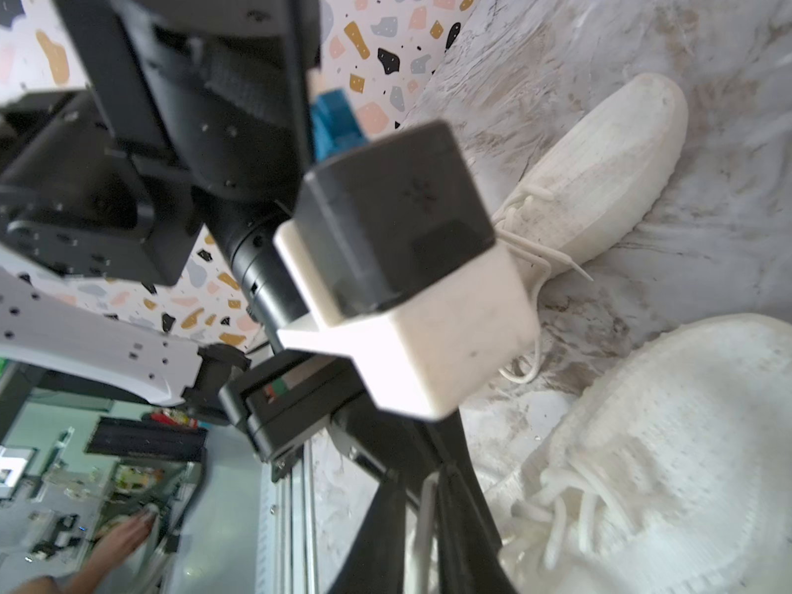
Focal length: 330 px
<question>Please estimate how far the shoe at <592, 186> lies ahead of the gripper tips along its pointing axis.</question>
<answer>14.6 cm.</answer>
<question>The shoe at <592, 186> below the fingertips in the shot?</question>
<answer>No.</answer>
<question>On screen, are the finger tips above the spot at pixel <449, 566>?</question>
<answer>Yes.</answer>
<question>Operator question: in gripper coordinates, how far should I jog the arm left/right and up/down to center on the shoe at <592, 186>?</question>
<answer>10.2 cm right; 5.2 cm up.</answer>
